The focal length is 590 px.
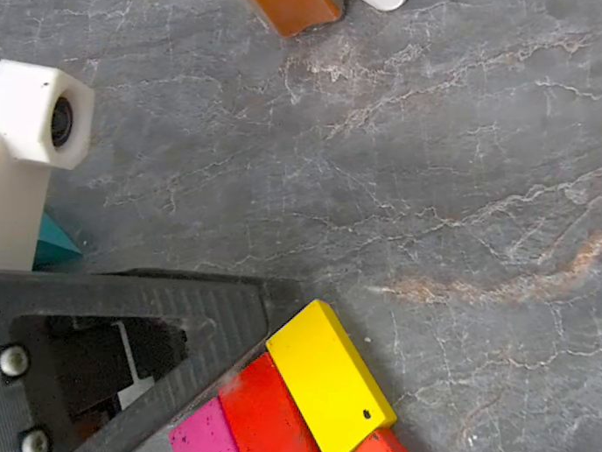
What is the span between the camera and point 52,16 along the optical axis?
45.5 centimetres

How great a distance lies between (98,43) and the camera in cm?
42.2

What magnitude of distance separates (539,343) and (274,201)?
0.15 m

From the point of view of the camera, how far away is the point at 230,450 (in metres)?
0.27

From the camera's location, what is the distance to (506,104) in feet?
0.88

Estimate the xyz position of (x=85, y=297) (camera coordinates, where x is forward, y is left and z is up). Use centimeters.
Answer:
(18.1, 5.6, -1.8)

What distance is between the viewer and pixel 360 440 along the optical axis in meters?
0.24

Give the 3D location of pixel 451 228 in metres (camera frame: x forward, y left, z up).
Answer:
(0.263, -0.070, -0.001)

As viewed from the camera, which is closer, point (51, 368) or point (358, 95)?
point (51, 368)

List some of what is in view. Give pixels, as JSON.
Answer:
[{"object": "teal wedge", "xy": [53, 243]}]

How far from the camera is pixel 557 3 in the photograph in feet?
0.88

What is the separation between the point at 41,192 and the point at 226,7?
0.18 m

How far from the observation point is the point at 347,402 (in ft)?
0.82

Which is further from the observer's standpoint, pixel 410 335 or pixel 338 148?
pixel 338 148

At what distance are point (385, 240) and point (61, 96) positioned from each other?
0.458 feet

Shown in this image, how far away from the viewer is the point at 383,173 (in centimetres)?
28.9

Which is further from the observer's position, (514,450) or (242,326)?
(514,450)

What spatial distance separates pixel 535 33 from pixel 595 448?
17.9 cm
